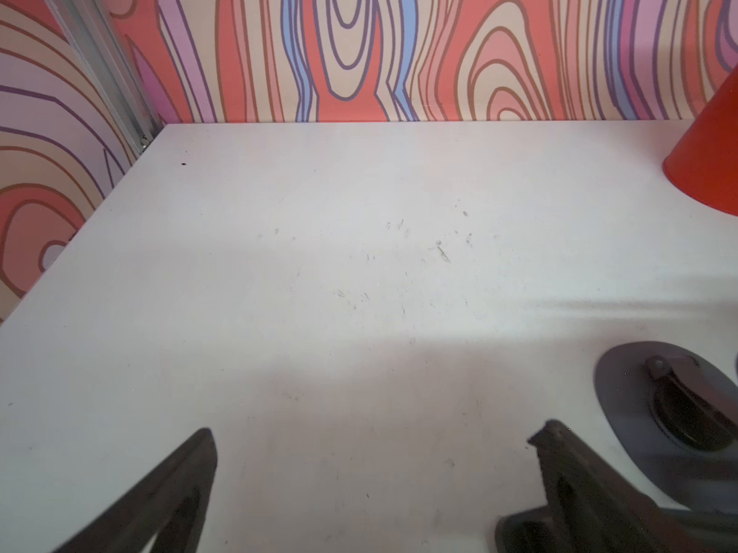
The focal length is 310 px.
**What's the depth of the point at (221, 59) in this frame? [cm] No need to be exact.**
36 centimeters

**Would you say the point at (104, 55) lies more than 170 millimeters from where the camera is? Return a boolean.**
true

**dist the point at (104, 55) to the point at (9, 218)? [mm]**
200 millimeters

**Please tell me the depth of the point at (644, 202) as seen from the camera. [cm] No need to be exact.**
28 centimeters

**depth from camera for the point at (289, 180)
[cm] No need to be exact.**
31 centimeters

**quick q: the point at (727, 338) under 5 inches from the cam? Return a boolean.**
false

